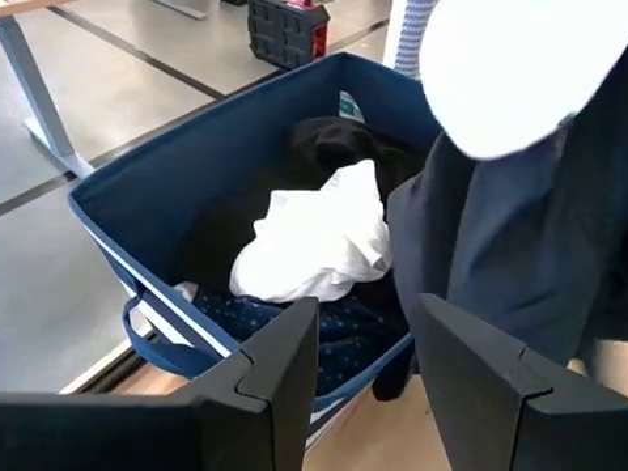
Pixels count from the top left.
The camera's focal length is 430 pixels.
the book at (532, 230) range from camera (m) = book not found
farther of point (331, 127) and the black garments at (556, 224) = point (331, 127)
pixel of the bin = (164, 170)
